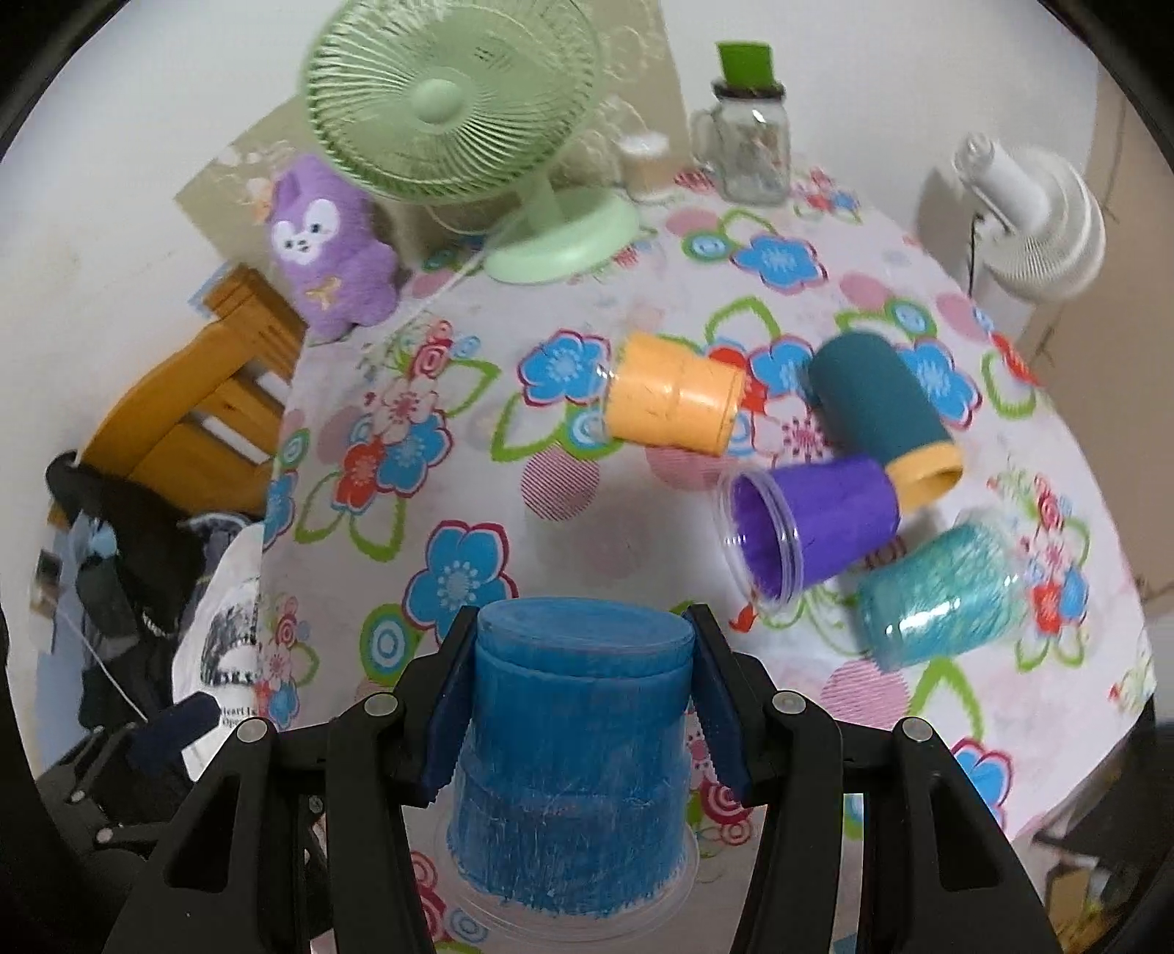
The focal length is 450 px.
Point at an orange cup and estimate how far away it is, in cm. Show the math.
Location: (672, 401)
Endpoints: (610, 380), (736, 415)
Size in the image = √((736 − 610)² + (415 − 380)²) = 131 px
Real size ≈ 7.2 cm
Depth = focal length × real size / size in the image = 450 × 7.2 / 131 = 24.7 cm
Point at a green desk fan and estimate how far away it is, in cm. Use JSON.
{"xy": [470, 125], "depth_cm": 21.9}
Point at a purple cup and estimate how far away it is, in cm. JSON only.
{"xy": [815, 525], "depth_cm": 17.7}
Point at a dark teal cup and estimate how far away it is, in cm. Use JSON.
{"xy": [881, 415], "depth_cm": 20.4}
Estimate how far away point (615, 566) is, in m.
0.26
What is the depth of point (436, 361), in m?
0.39
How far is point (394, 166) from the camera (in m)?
0.24
